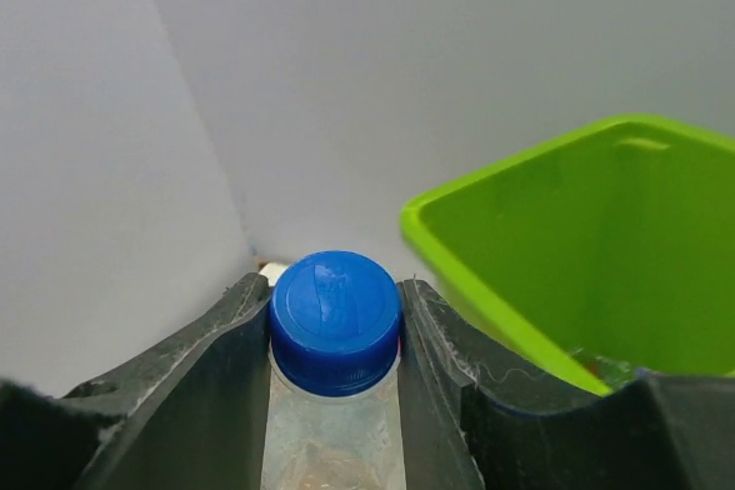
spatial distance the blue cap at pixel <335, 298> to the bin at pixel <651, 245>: 0.570m.
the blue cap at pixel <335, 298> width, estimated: 0.027m.
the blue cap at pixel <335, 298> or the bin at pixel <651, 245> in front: The blue cap.
